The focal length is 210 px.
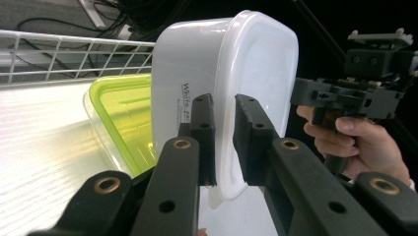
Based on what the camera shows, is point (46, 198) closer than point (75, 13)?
Yes

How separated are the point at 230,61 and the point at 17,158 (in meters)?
0.161

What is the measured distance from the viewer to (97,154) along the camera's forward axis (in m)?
0.184

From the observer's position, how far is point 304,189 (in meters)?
0.053

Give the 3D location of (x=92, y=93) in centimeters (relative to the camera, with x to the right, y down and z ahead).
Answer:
(-8.6, -1.8, 15.7)

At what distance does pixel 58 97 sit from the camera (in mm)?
191

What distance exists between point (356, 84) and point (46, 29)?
1493 mm

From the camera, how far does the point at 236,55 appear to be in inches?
4.19

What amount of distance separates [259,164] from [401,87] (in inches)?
10.01

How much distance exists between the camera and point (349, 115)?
0.218 m

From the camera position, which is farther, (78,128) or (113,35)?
(113,35)

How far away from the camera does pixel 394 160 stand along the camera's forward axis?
0.811 feet

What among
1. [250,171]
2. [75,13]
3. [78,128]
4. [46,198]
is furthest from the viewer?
[75,13]

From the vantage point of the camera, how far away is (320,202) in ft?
0.161

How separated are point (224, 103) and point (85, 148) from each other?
0.139 meters

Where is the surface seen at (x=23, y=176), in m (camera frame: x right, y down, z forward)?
(-0.127, 0.040, 0.145)

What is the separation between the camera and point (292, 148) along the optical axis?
0.073 metres
